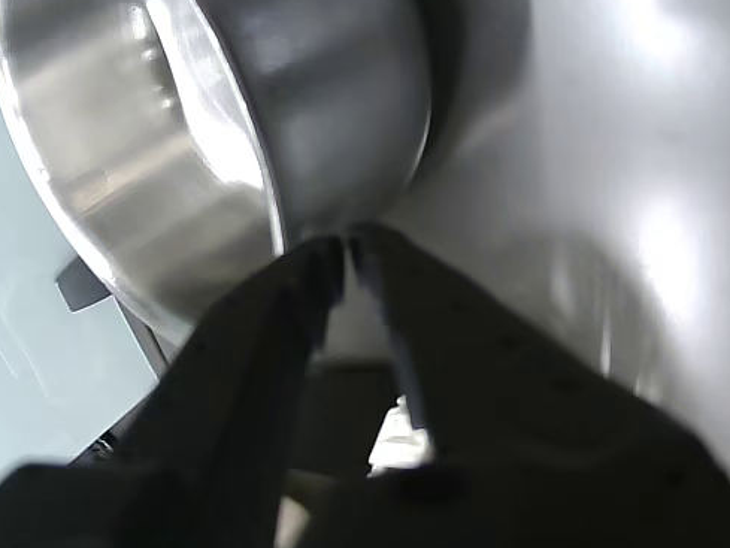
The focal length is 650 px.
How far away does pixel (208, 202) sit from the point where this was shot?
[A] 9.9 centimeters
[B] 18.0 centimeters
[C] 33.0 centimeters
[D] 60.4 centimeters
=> [C] 33.0 centimeters
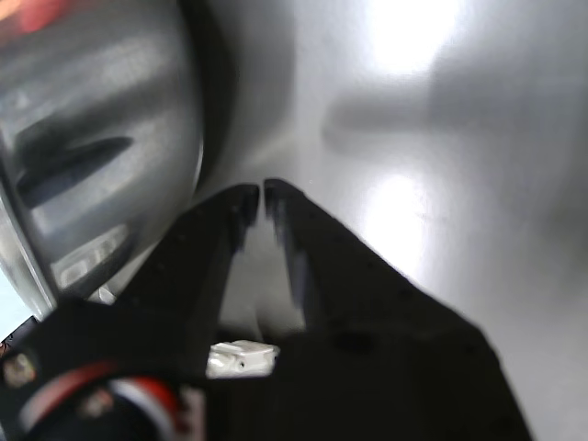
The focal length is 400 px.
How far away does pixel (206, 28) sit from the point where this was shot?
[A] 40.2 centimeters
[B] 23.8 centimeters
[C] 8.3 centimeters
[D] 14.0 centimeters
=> [D] 14.0 centimeters
